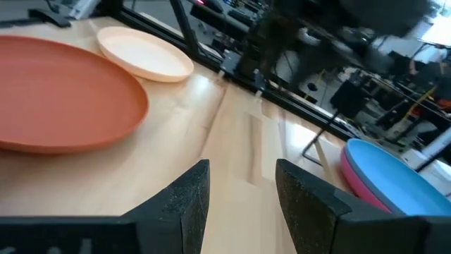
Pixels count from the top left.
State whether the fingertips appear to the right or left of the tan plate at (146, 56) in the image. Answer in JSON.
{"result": "right"}
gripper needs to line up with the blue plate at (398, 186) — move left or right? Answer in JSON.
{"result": "right"}
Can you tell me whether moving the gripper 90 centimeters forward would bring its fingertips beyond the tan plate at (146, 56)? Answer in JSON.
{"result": true}
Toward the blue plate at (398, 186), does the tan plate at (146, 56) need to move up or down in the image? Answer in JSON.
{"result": "down"}
